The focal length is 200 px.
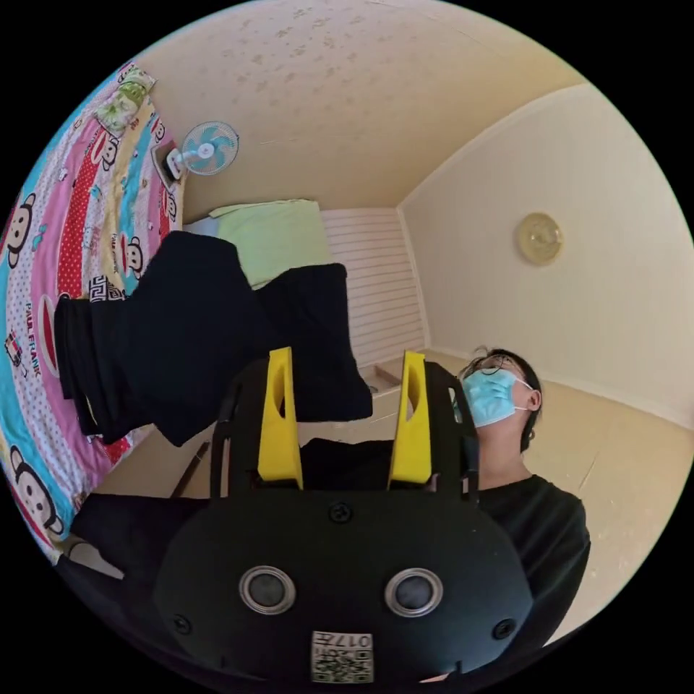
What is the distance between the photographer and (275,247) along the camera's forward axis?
5.634ft

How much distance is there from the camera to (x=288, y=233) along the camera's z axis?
5.727 feet

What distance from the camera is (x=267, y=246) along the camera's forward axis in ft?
5.540

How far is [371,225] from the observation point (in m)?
2.319

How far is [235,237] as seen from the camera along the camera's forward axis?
154.5cm

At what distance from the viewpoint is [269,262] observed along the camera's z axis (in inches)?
67.78

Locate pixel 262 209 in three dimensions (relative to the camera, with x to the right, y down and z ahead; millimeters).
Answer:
(-852, -1425, 1595)

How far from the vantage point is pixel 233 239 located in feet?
5.060

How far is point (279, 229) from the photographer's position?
170.1 centimetres

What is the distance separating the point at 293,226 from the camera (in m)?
1.754
